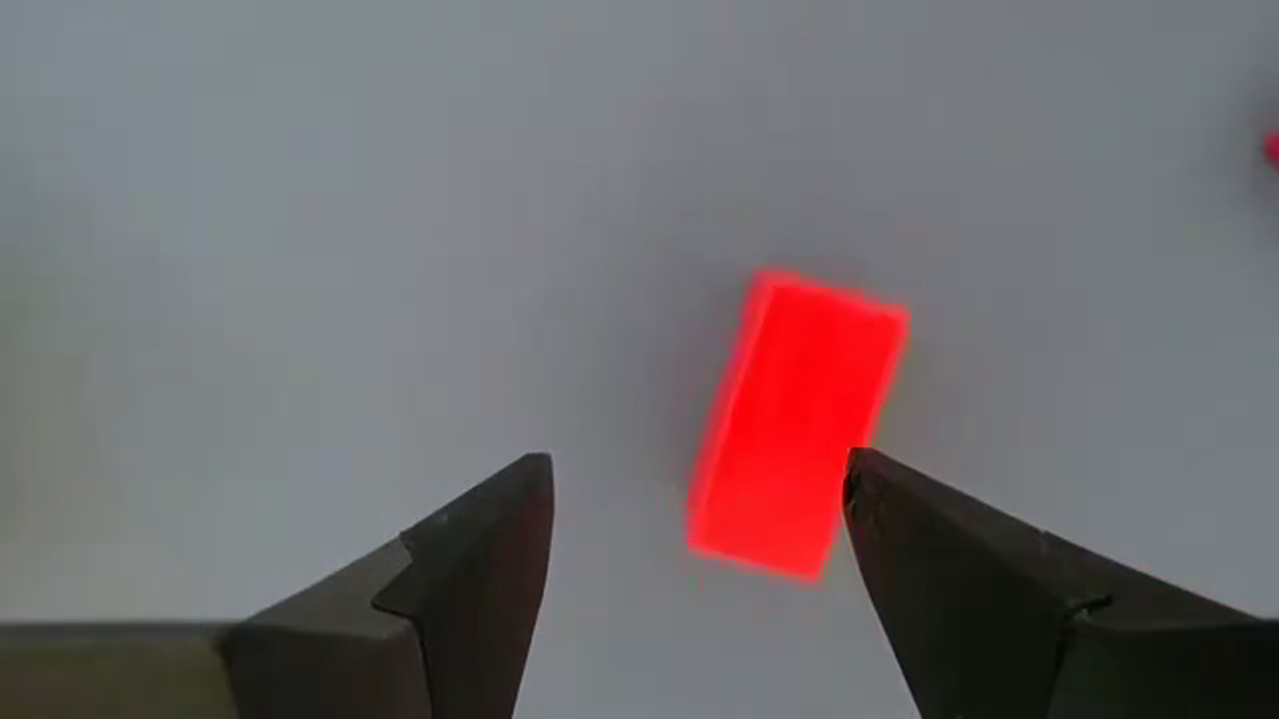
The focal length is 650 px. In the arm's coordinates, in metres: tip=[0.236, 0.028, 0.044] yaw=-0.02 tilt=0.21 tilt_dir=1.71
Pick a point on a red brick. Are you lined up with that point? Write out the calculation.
Red brick: pixel (796, 426)
Where the gripper would land: (692, 408)
Gap right in the image ≈ 0.021 m
Gap up in the image ≈ 0.002 m
Image right, in the arm's axes = (cos(yaw), sin(yaw)) = (cos(-0.02), sin(-0.02)) = (1.000, -0.020)
Image up, in the arm's axes = (-sin(yaw), cos(yaw)) = (0.020, 1.000)
Move = gap right * image right + gap up * image up = 0.021 * (1.000, -0.020) + 0.002 * (0.020, 1.000) = (0.021, 0.002) m
Goal = tip + move = (0.236, 0.028) + (0.021, 0.002) = (0.257, 0.030) m
Distance to move = sqrt(0.021^2 + 0.002^2) = 0.021 m
Lined up (within 0.02 m)? 0.021 >= 0.02, so no
